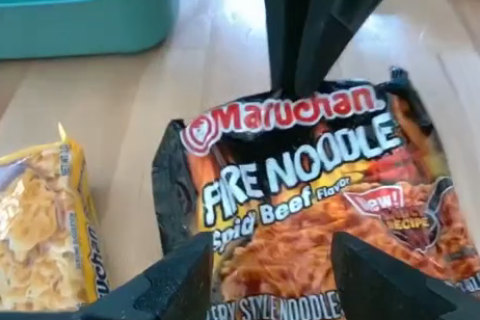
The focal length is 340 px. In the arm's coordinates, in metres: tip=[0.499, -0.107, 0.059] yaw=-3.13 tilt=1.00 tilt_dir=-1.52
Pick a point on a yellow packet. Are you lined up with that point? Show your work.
Yellow packet: pixel (2, 252)
Where the gripper would land if lowered vertically: (269, 276)
Offset right in the picture ≈ -0.111 m
Offset up in the picture ≈ 0.010 m
Picture right, in the arm's axes = (cos(yaw), sin(yaw)) = (cos(-3.13), sin(-3.13)) = (-1.000, -0.012)
Picture up, in the arm's axes = (-sin(yaw), cos(yaw)) = (0.012, -1.000)
Move = offset right × picture right + offset up × picture up = -0.111 × (-1.000, -0.012) + 0.010 × (0.012, -1.000) = (0.111, -0.009) m
Target = tip + move = (0.499, -0.107) + (0.111, -0.009) = (0.610, -0.116) m
Distance to move = √(0.111² + (-0.009)²) = 0.111 m
Lined up (within 0.02 m)? 0.111 ≥ 0.02, so no
